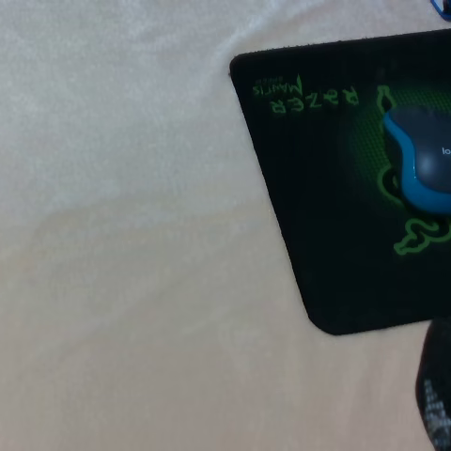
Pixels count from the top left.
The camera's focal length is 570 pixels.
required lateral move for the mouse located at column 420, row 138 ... right
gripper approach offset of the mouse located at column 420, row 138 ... 284mm
